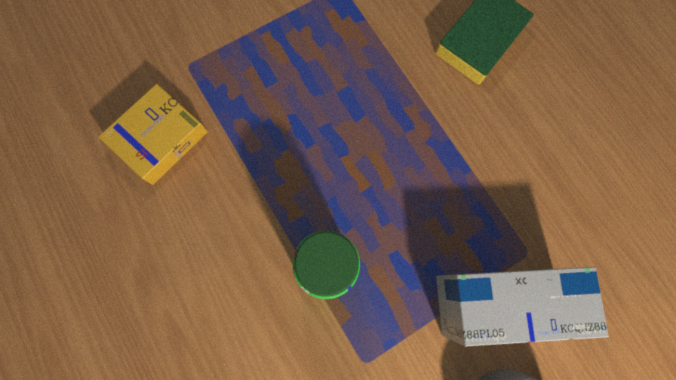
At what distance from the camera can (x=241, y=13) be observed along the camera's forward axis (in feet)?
1.691

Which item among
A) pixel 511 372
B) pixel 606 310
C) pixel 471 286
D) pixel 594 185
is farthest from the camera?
pixel 594 185

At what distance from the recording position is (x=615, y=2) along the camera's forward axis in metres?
0.537

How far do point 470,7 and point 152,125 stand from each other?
390 millimetres

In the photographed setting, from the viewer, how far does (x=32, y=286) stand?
0.437 meters

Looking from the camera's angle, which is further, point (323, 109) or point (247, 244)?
point (323, 109)

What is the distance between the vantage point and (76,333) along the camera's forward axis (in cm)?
42.9

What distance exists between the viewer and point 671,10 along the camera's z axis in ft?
1.763

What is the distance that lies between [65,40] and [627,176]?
2.246 ft

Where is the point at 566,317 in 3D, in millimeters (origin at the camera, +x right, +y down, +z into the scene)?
(206, 115, 376)

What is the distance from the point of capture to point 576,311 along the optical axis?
37.8cm

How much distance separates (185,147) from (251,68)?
12.3 cm

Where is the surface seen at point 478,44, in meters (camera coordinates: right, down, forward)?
(0.164, -0.169, 0.485)

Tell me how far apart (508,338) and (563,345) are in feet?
0.388

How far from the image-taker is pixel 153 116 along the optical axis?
0.452 m

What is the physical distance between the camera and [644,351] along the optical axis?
44.4 centimetres

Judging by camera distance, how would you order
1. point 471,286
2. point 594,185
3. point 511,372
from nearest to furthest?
point 471,286 < point 511,372 < point 594,185

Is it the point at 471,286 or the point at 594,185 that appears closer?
the point at 471,286

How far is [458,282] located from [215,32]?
40.0 centimetres

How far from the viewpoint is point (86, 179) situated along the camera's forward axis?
464 millimetres

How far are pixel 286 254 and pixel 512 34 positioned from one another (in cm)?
36.6

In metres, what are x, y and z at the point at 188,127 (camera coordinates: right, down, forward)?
(-0.161, -0.068, 0.451)

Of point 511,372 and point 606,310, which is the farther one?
point 606,310
